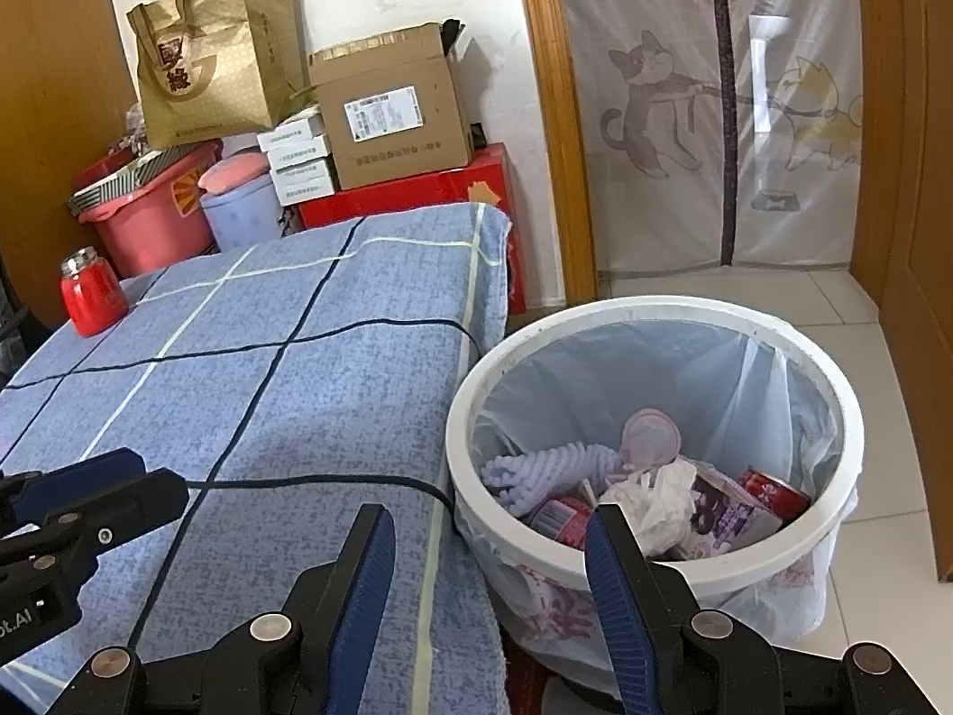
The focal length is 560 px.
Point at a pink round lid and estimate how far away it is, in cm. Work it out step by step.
Pixel: (650, 440)
Endpoints: (620, 446), (678, 430)
Size in pixels = √((678 − 620)² + (446 − 430)²) = 60 px
Actual size ≈ 4.7 cm
Distance = focal length × actual size / size in pixels = 560 × 4.7 / 60 = 43.9 cm
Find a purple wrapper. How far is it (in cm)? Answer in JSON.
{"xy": [728, 515], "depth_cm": 27.0}
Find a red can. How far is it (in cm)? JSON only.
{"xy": [774, 492], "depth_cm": 29.4}
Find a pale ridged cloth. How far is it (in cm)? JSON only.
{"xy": [550, 466], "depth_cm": 34.1}
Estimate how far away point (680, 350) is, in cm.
39.1
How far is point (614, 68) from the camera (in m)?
1.154
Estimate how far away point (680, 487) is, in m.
0.284
